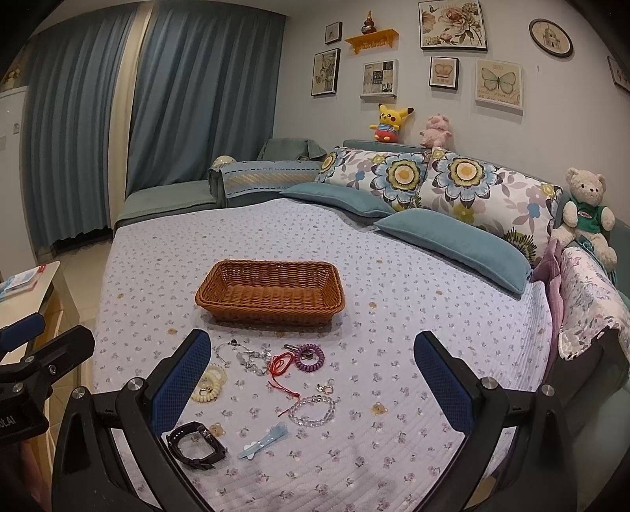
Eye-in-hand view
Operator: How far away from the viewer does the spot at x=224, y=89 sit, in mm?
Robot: 1864 millimeters
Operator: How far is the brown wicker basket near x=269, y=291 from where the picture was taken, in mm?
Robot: 547 millimeters
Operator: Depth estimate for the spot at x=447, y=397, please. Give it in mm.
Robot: 74 millimeters
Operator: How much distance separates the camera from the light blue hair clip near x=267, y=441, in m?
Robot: 0.238 meters
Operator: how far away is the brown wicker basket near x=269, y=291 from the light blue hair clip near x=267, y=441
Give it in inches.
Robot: 13.8 inches
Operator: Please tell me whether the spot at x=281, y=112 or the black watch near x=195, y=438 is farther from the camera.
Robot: the spot at x=281, y=112
